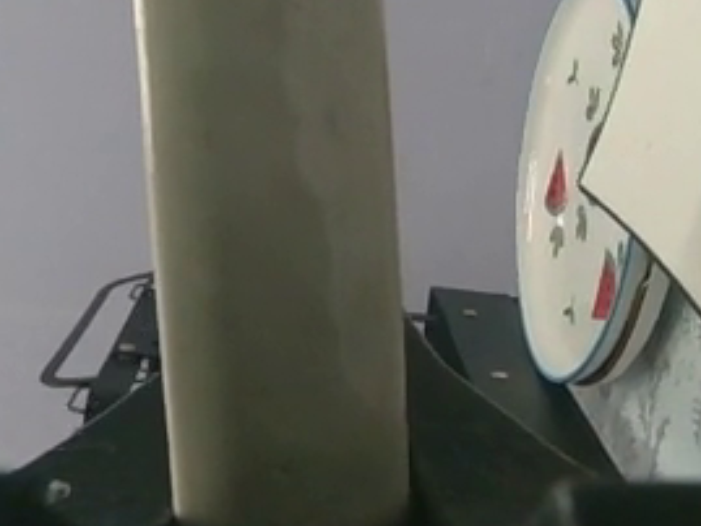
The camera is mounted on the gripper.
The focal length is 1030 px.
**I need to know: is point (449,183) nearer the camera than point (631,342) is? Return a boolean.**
false

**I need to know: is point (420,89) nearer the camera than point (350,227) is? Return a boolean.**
false

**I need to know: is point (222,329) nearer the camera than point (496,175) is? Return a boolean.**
true

